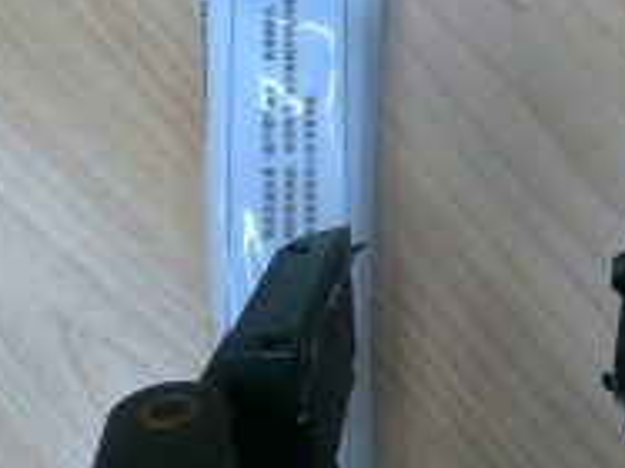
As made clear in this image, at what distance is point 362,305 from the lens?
0.540 feet

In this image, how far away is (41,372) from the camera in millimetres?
169

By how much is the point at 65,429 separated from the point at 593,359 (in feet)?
0.40

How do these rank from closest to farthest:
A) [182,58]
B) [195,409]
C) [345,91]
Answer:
[195,409]
[345,91]
[182,58]

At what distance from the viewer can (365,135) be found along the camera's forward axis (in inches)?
6.16

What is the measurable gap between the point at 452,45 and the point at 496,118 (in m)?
0.02

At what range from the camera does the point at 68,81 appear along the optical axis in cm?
17.5

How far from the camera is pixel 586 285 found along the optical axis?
16.5 cm

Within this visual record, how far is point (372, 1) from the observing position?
0.16 metres

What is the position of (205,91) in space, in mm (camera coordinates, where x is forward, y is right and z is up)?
(161, -22, 30)

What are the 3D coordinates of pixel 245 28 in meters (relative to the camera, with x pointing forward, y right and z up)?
(0.159, -0.014, 0.044)

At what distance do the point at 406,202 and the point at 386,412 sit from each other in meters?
0.05

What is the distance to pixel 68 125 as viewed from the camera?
174 millimetres

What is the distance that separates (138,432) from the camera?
68 mm

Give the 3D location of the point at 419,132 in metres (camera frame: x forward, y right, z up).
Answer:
(0.171, 0.026, 0.024)

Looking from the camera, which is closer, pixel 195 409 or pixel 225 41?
pixel 195 409

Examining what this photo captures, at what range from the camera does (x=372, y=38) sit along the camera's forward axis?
161 mm

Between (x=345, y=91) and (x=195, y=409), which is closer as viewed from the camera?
(x=195, y=409)

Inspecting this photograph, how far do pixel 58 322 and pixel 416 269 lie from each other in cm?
8.1

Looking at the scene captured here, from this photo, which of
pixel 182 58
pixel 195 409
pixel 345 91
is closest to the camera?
pixel 195 409

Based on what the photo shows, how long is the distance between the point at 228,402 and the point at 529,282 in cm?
11.0

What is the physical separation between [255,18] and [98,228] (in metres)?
0.06

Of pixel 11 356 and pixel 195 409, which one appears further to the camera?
pixel 11 356
